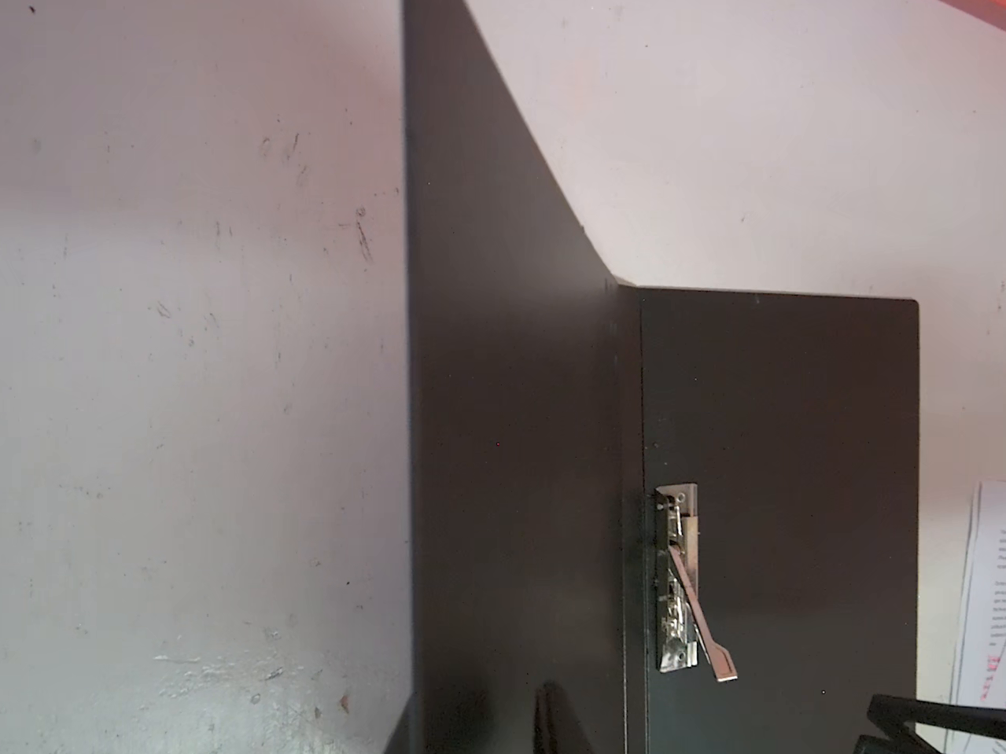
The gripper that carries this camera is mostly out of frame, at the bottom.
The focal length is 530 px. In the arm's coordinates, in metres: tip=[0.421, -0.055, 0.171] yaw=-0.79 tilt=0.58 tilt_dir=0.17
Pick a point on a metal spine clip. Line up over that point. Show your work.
Metal spine clip: at (679, 589)
Spot straight below the gripper: (351, 543)
Gap right in the image ≈ 0.185 m
Gap up in the image ≈ -0.039 m
Image right, in the arm's axes = (cos(yaw), sin(yaw)) = (cos(-0.79), sin(-0.79)) = (0.704, -0.710)
Image up, in the arm's axes = (-sin(yaw), cos(yaw)) = (0.710, 0.704)
Move = gap right · image right + gap up · image up = 0.185 · (0.704, -0.710) + (-0.039) · (0.710, 0.704) = (0.103, -0.159) m
New position = tip + move = (0.421, -0.055) + (0.103, -0.159) = (0.524, -0.214) m
Distance to move = √(0.103² + (-0.159)²) = 0.189 m
Lined up before moving (within 0.02 m)? 0.189 ≥ 0.02, so no
